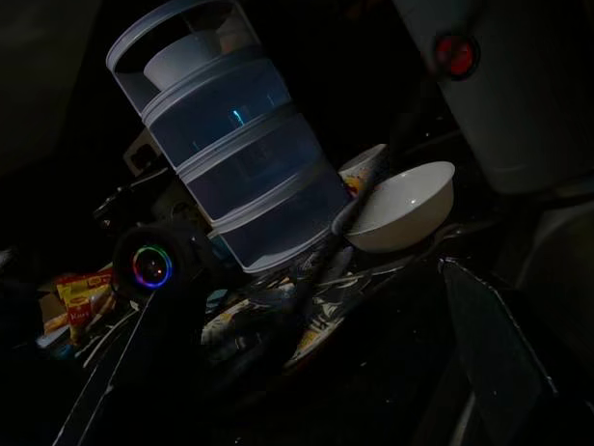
Measured from the camera, the spot at pixel (496, 190) is 416 mm away.
Looking through the camera, the spot at pixel (240, 58) is about 577 mm away.
Given the spot at pixel (164, 72) and the spot at pixel (489, 57), the farther one from the lens is the spot at pixel (164, 72).
The range from the camera to the spot at pixel (219, 205) is 623 mm.
